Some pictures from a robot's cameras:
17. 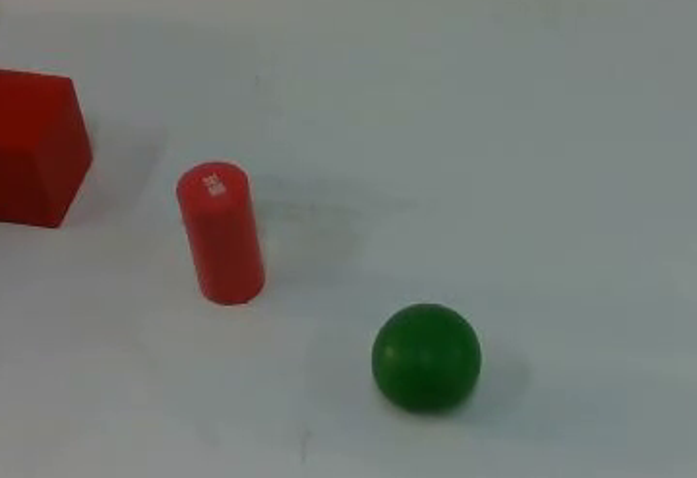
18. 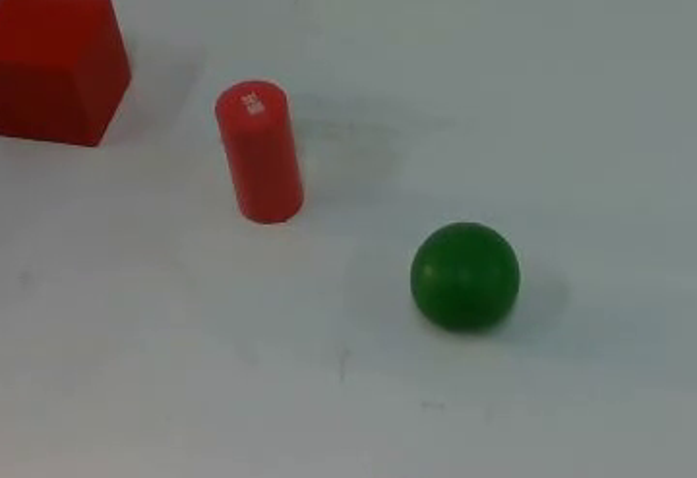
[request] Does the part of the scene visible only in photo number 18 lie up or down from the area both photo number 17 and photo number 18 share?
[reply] Down.
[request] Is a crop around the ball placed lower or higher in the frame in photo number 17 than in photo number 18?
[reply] Lower.
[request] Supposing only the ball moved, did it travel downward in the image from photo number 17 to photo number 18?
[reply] No.
